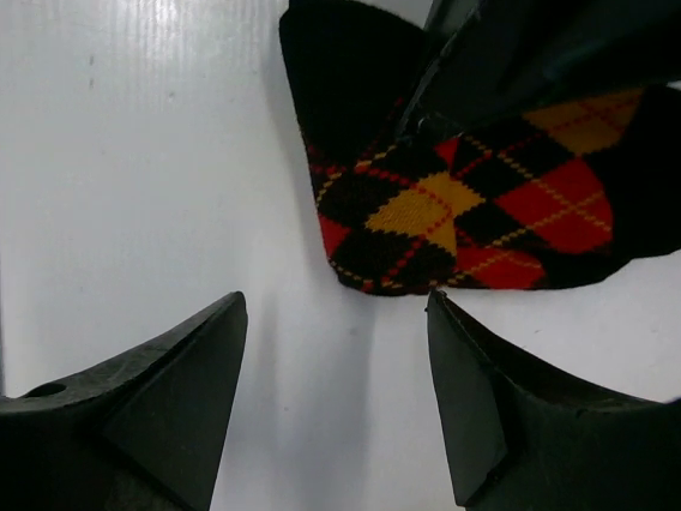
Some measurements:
Do you think the point at x=447, y=494 or the point at x=146, y=174 is closer to the camera?
The point at x=146, y=174.
Relative to the camera, is the point at x=393, y=124 farther off than the point at x=125, y=298?
No.
Which is more close to camera, the point at x=433, y=425 or the point at x=469, y=491?
The point at x=469, y=491.
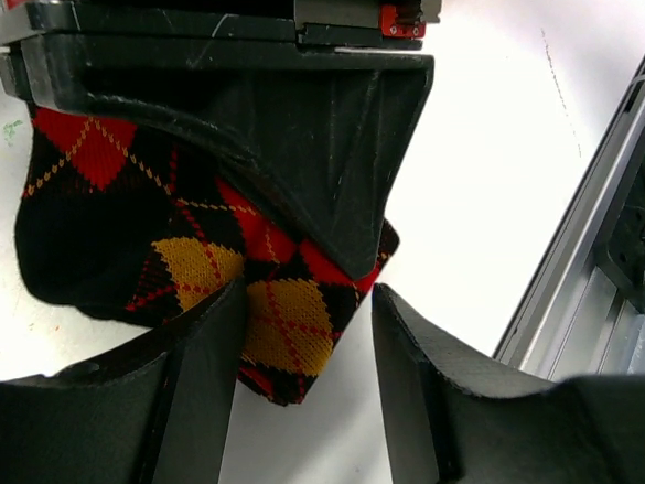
Do you think the point at x=422, y=199 or the point at x=148, y=419 is closer to the camera?
The point at x=148, y=419.
Relative to the camera, is the point at x=533, y=13 farther off than the point at x=197, y=339?
Yes.
Which is more close to camera, the point at x=365, y=245 or the point at x=420, y=197?
The point at x=365, y=245.
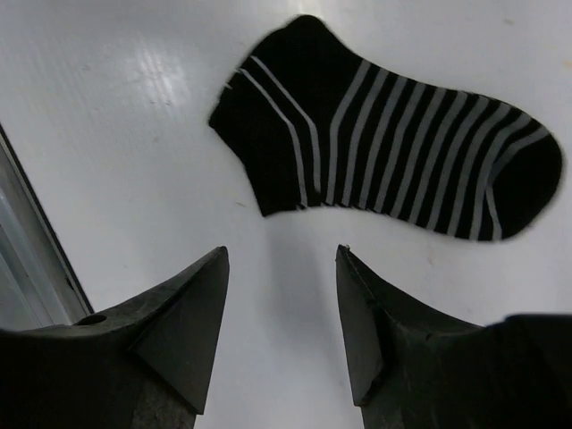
Do you think the point at x=283, y=413 or the point at x=207, y=120 is closer to the camera?
The point at x=207, y=120.
Relative to the camera, is the point at x=189, y=340 farther off than the point at x=534, y=41?
No.
